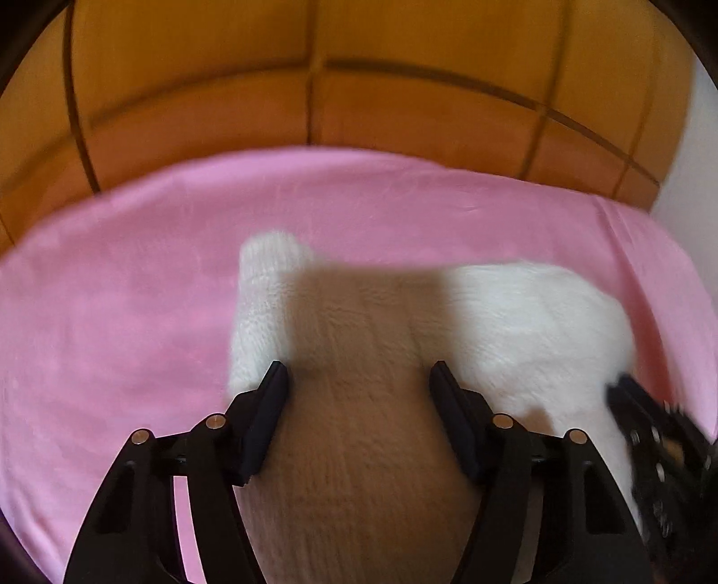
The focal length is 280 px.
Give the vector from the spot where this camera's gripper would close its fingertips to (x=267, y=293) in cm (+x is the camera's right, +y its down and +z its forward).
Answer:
(-5.2, -3.8, 1.8)

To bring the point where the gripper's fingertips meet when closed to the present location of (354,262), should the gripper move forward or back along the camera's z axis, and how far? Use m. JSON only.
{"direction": "forward", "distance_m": 0.114}

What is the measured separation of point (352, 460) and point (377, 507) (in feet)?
0.07

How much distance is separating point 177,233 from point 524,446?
336 mm

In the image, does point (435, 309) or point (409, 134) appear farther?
point (409, 134)

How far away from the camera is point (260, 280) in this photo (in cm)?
15.5

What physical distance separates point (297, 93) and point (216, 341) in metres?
0.32

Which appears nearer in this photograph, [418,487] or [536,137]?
[418,487]

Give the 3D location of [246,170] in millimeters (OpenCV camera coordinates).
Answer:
(-144, -163, 299)

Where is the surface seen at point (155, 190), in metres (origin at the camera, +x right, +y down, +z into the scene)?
(-0.273, -0.145, 0.269)

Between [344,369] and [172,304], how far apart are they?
0.585 feet

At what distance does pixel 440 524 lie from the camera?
0.07 m

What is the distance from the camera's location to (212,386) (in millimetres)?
159

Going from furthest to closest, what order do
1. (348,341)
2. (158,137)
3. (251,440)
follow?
(158,137)
(348,341)
(251,440)

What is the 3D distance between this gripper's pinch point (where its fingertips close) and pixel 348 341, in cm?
1.6

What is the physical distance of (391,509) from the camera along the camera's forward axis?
0.08m

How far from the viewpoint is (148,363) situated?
16.2 cm

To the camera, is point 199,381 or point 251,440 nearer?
point 251,440

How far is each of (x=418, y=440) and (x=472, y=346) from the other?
0.06 metres

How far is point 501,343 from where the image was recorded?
13.6 cm

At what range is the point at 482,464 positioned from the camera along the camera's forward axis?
63 millimetres

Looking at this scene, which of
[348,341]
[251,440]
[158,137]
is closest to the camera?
[251,440]

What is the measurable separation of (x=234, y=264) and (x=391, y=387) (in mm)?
187

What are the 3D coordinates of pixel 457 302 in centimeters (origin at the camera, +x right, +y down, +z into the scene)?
(5.7, 0.2, 15.3)

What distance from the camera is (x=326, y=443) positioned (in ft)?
0.32

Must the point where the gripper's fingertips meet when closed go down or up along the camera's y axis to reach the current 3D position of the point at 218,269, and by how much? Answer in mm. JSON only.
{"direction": "up", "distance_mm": 62}

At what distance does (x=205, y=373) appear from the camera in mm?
165
